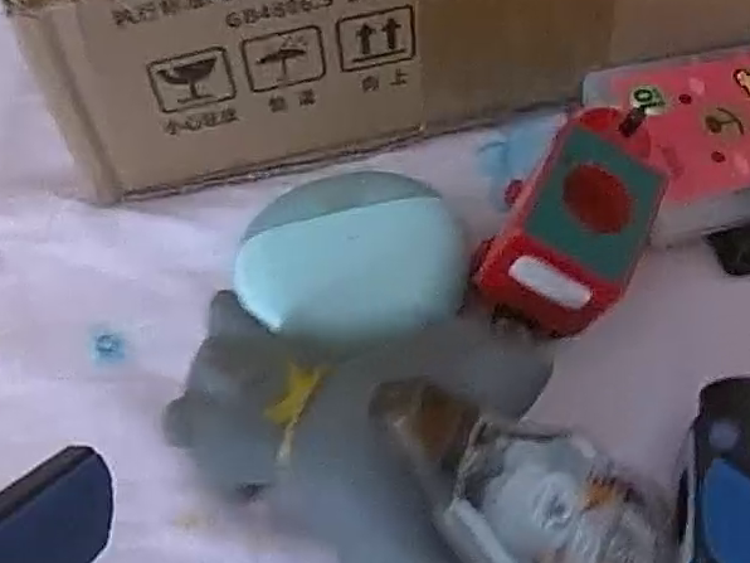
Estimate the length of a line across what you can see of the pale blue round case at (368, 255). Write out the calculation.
Real size ~ 5.8 cm
Edges: (233, 255), (467, 255)
Size in pixels = 467 - 233 = 234 px
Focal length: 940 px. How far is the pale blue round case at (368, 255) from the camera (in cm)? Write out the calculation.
Distance from the camera = focal length * real size / size in pixels = 940 * 5.8 / 234 = 23.3 cm
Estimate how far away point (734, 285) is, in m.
0.24
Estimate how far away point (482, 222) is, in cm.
25.7
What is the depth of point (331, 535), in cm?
18.5
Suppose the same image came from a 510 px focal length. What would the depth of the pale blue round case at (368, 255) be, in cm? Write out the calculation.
Distance from the camera = focal length * real size / size in pixels = 510 * 5.8 / 234 = 12.6 cm
